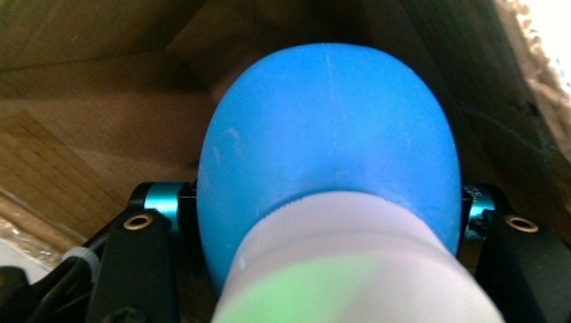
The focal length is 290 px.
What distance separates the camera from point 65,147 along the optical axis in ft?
0.27

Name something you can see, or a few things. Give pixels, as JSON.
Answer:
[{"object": "white collar", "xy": [349, 248]}, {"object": "blue rubber bulb", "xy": [323, 141]}]

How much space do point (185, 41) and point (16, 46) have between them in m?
0.14

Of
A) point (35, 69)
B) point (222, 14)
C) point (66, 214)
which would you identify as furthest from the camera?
point (222, 14)

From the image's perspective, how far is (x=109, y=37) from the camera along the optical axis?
118mm

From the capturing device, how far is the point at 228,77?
0.699ft

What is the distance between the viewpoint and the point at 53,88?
93 millimetres

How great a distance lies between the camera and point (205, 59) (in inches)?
8.22

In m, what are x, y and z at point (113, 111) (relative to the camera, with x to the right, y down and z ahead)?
(-0.066, -0.019, 0.111)

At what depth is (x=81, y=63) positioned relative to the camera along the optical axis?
11.3 cm

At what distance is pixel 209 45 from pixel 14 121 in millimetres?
150

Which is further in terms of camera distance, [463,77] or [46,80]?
[46,80]

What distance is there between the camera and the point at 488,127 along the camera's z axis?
7.7cm

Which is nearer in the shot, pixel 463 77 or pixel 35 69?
pixel 463 77

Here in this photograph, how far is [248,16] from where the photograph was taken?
19.9 centimetres

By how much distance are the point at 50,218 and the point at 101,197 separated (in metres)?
0.01

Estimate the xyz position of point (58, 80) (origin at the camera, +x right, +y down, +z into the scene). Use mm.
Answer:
(-76, -27, 97)

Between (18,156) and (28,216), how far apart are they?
0.054 feet
